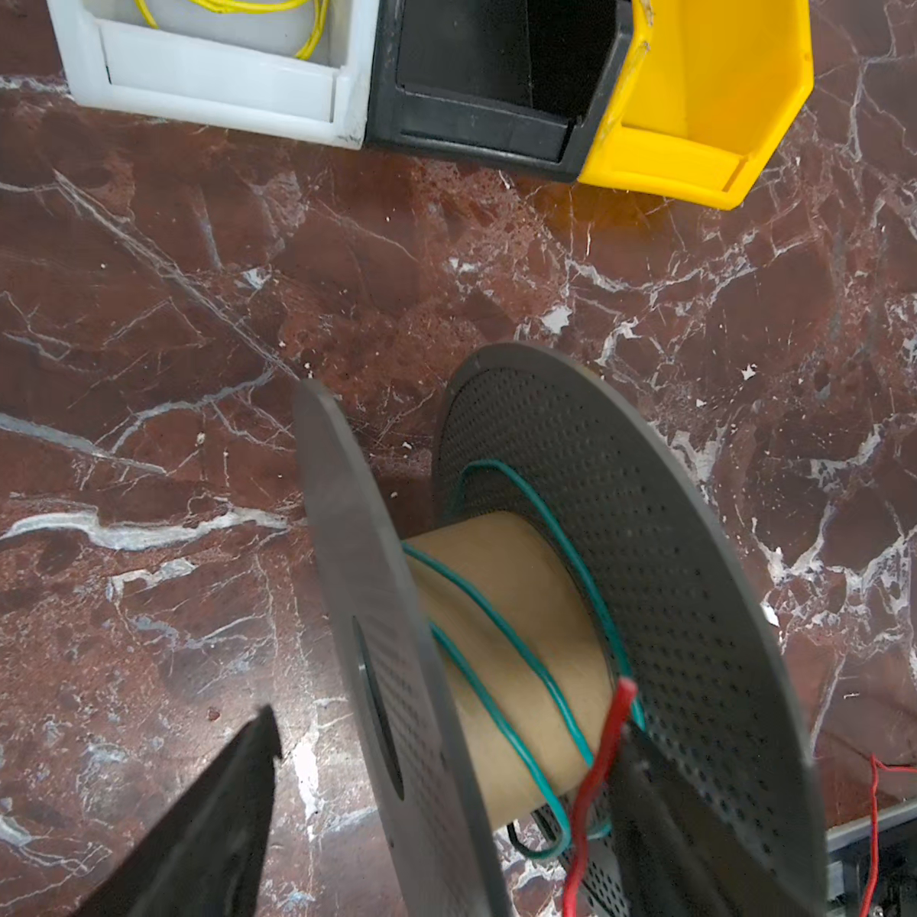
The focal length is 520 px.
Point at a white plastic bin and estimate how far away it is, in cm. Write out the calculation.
Position in the image: (211, 68)
Endpoints: (66, 74), (370, 74)
Apparent size = 370 - 66 = 304 px
True size ≈ 12.1 cm
Depth = focal length · true size / apparent size = 520 · 12.1 / 304 = 20.7 cm
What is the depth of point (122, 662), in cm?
23.1
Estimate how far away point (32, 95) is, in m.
0.23
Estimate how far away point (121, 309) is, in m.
0.24
